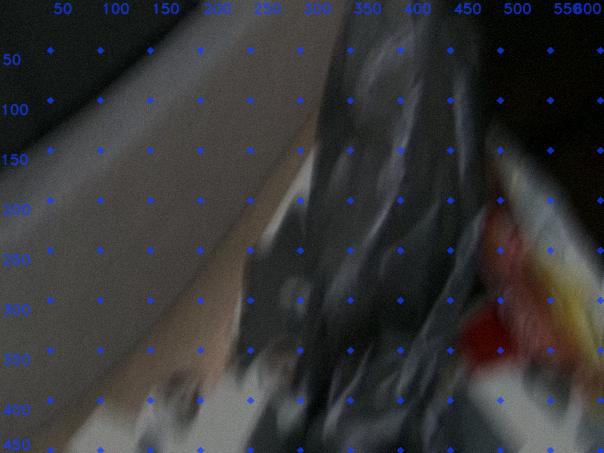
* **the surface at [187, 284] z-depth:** 50 centimeters
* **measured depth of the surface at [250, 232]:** 55 centimeters
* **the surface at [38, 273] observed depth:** 35 centimeters
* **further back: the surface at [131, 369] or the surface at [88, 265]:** The surface at [131, 369]
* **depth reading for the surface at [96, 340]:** 43 centimeters
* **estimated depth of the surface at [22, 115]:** 33 centimeters
